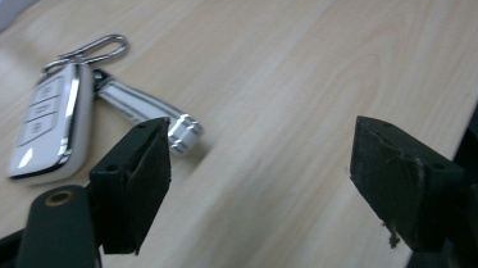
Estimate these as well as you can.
Before grasping, the arm should get the key fob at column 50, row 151 into the image centre. Should the camera yaw left or right?
Answer: left
Viewed upside down, would the key fob look higher in the photo than the silver carabiner clip?
Answer: yes
